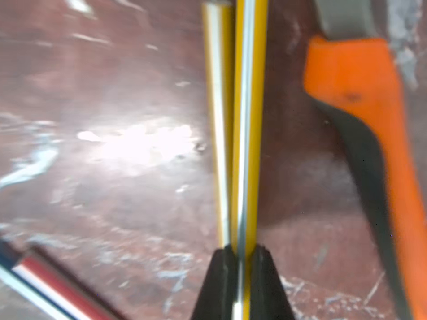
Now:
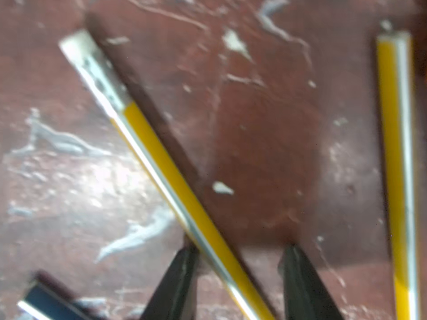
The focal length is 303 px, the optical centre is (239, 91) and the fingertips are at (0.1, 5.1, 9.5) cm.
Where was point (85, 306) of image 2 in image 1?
out of view
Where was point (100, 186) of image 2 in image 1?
out of view
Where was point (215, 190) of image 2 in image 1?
[83, 138]
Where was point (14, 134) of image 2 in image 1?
out of view
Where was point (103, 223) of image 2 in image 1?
out of view
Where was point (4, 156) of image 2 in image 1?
out of view
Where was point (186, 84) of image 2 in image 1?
[42, 40]
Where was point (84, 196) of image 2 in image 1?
out of view
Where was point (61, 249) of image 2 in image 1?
out of view
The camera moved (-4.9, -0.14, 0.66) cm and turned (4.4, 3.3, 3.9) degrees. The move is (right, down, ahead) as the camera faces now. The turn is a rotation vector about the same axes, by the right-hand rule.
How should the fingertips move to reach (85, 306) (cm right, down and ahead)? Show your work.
Same point in image 1: out of view, so can't triangulate
Depth ≈ 10.5 cm
Right of the camera ≈ -5.3 cm
Down from the camera ≈ 7.0 cm
Offset = (right, down, depth) - fingertips = (-5.3, 7.0, 10.5) - (0.1, 5.1, 9.5) = (-5.4, 1.9, 1.0) cm
Would closing now pinch that exact spot? no
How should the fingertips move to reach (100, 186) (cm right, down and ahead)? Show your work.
Same point in image 1: out of view, so can't triangulate
Depth ≈ 8.9 cm
Right of the camera ≈ -4.1 cm
Down from the camera ≈ 2.6 cm
Offset = (right, down, depth) - fingertips = (-4.1, 2.6, 8.9) - (0.1, 5.1, 9.5) = (-4.2, -2.5, -0.6) cm
Would closing now pinch that exact spot? no
